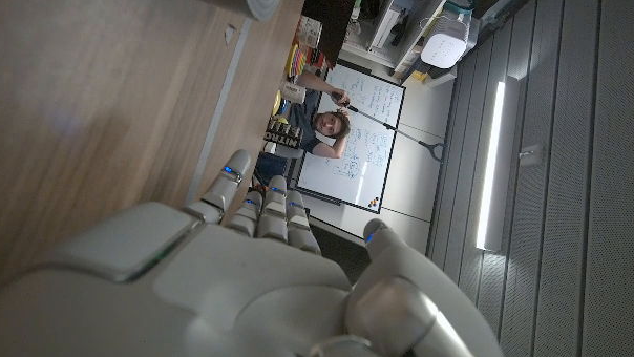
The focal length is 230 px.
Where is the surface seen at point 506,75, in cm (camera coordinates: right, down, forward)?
(152.8, -76.8, 188.8)

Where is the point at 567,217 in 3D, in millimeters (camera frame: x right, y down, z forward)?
(1353, 198, 1243)

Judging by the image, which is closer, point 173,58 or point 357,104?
point 173,58

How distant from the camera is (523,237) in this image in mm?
1457

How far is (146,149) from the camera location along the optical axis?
0.150m

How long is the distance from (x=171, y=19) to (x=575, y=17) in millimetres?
2274

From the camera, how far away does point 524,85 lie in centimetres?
169.8

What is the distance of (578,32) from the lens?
1399mm

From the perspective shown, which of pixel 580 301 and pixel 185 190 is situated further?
pixel 580 301

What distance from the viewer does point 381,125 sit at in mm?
2231

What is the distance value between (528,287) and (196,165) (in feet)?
6.104

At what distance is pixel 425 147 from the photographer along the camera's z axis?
2521 millimetres

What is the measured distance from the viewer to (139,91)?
0.132 m

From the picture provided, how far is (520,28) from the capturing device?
6.042ft

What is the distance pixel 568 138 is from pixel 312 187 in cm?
167.7

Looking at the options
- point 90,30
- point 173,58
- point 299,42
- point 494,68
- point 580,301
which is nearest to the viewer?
point 90,30

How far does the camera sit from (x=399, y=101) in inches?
88.33

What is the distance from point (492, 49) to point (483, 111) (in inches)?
21.38

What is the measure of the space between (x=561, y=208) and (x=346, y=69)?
1823mm

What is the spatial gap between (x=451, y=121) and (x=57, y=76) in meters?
2.912

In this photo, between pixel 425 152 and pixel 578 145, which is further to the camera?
pixel 425 152

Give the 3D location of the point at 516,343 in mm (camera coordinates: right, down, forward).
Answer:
(1154, 882, 1310)

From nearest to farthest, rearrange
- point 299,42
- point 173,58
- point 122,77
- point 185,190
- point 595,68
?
point 122,77 < point 173,58 < point 185,190 < point 299,42 < point 595,68
